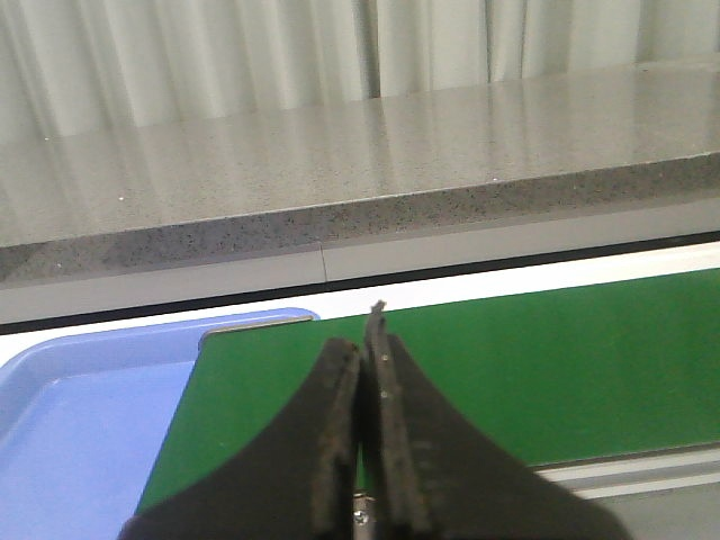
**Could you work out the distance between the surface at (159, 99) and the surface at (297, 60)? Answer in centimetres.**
25.6cm

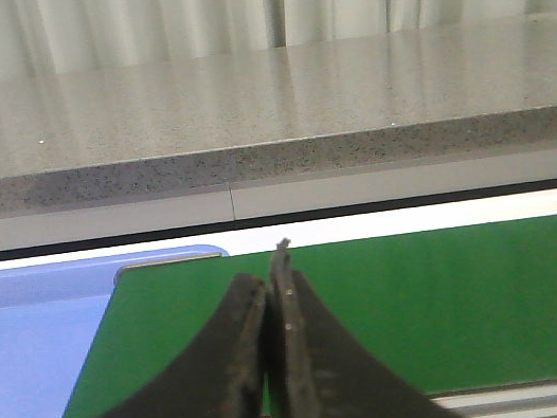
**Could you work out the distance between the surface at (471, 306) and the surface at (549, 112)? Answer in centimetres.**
32.0cm

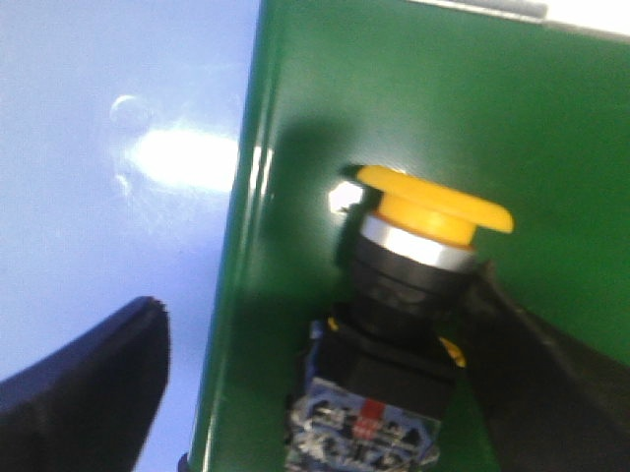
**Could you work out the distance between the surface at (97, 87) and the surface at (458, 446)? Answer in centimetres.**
16.0cm

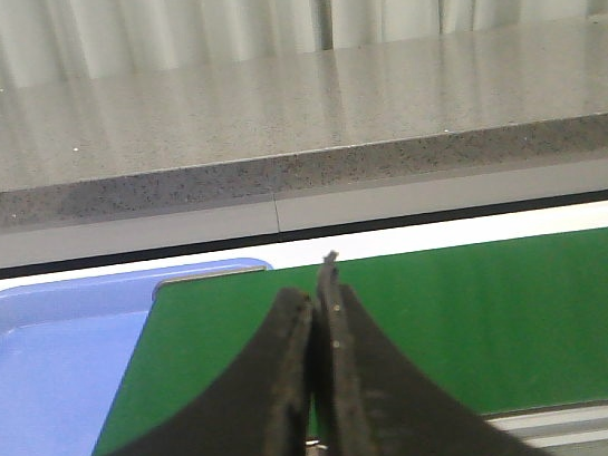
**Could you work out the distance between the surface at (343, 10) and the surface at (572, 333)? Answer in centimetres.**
80.3cm

